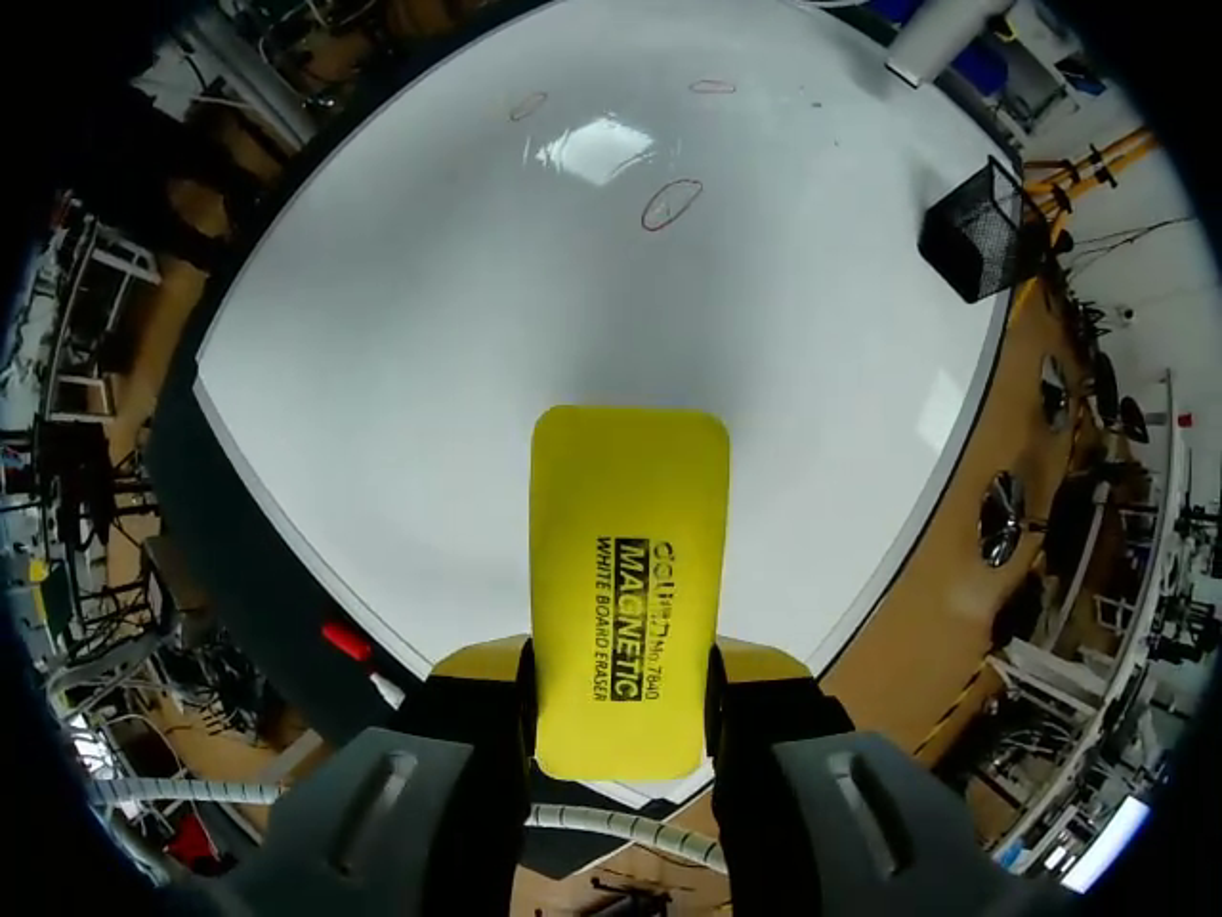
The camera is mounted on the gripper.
Prompt: Looking at this photo, what's the depth of the yellow eraser? Roughly is fine.
Response: The z-distance from the camera to the yellow eraser is 88 mm.

Prompt: Grasp planning: width of the yellow eraser? Roughly is fine.
Response: In reality, the yellow eraser is 42 mm wide.

